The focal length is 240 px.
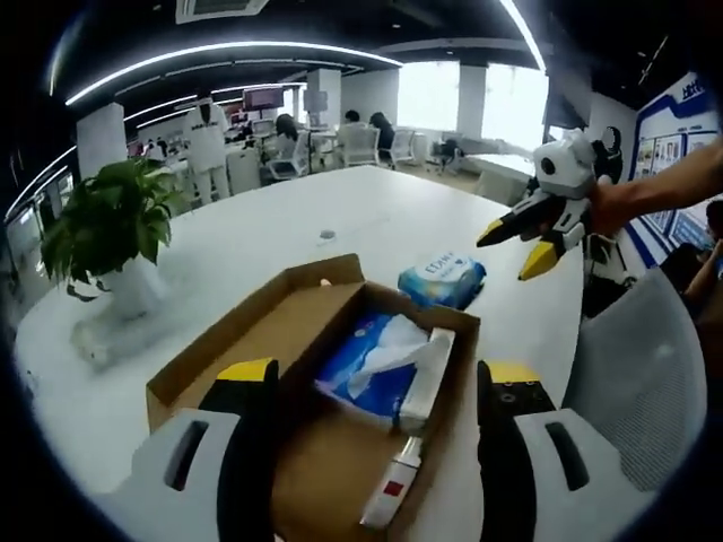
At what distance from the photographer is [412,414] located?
0.186m

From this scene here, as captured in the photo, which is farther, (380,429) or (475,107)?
(475,107)

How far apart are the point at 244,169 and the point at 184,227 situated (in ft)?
8.028

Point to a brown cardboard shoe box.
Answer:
(328,463)

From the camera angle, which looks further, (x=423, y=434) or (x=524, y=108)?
(x=524, y=108)

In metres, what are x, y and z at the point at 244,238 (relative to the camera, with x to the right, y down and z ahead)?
(-0.337, -0.061, 0.569)

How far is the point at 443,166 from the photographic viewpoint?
14.376ft

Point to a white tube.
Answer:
(395,497)

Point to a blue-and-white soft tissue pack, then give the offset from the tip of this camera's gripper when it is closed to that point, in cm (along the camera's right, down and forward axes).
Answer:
(379, 361), offset (0.9, 5.0, 10.1)

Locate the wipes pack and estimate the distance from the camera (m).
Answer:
[443, 279], 0.355 m

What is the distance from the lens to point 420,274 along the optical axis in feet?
1.209

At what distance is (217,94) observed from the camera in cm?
412.9

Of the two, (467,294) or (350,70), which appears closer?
(467,294)

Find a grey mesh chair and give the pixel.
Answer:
(638, 373)

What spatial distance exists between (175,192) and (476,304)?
646mm

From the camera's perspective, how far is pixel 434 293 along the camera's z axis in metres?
0.350

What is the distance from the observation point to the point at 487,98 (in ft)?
12.669

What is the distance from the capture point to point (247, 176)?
2666 mm

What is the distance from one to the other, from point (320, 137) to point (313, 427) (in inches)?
156.39

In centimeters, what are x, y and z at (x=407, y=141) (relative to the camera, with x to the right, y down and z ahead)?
(59.1, -202.7, 365.7)

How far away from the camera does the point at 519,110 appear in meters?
3.547

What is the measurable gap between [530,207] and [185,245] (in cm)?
79.2

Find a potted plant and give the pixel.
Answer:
(107, 232)
